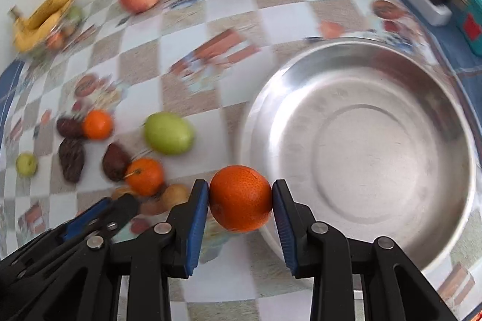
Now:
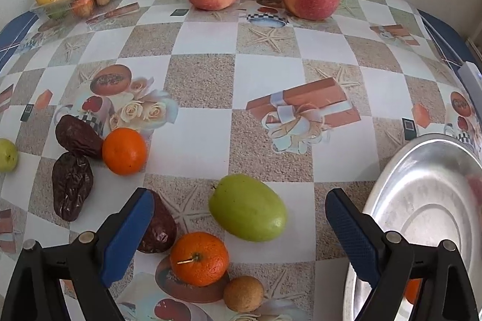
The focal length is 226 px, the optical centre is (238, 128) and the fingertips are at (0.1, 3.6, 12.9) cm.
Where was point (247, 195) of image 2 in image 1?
[157, 121]
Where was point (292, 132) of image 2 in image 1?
[202, 77]
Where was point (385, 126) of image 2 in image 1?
[287, 49]
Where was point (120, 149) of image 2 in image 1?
[92, 122]
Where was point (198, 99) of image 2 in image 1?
[140, 77]
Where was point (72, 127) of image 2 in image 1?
[64, 124]
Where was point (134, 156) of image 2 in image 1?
[101, 124]
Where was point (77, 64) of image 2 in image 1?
[62, 84]
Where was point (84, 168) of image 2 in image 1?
[76, 145]
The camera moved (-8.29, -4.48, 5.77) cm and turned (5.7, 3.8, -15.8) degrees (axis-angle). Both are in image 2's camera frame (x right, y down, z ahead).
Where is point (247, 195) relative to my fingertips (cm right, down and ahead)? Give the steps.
Same point in image 1: (157, 121)
Lens distortion: small
With the camera's turn undone = (157, 121) rotated by (-5.7, -3.8, 15.8) degrees = (142, 119)
Disparity in x = 142 - 247 = -105 px
Pixels from centre = 142 - 238 = -96 px
Depth = (focal length × move right - pixels from centre × move ahead) / disparity = (226 × (-8.29) - (-96) × 5.77) / (-105) = (-1873.54 - (-553.92)) / (-105) = -1319.62 / (-105) = 12.6 cm
Right of the camera ≈ 0.6 cm
Down from the camera ≈ 3.9 cm
From the fingertips = (right, down, depth) - fingertips = (0.6, 3.9, 12.6) - (0.1, 3.6, 12.9) = (0.5, 0.3, -0.3) cm
Would closing now pinch that exact spot? yes
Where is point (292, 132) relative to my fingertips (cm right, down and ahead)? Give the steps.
Same point in image 1: (202, 77)
Lens distortion: small
With the camera's turn undone = (202, 77) rotated by (-5.7, -3.8, 15.8) degrees = (200, 90)
Disparity in x = 200 - 292 = -92 px
Pixels from centre = 200 - 238 = -38 px
Depth = (focal length × move right - pixels from centre × move ahead) / disparity = (226 × (-8.29) - (-38) × 5.77) / (-92) = (-1873.54 - (-219.26)) / (-92) = -1654.28 / (-92) = 18.0 cm
Right of the camera = (x - centre x) × depth / focal length = (292 - 238) × 18.0 / 226 = 4.3 cm
Down from the camera = (y - centre y) × depth / focal length = (132 - 128) × 18.0 / 226 = 0.3 cm
From the fingertips = (right, down, depth) - fingertips = (4.3, 0.3, 18.0) - (0.1, 3.6, 12.9) = (4.2, -3.3, 5.1) cm
Would closing now pinch that exact spot? no
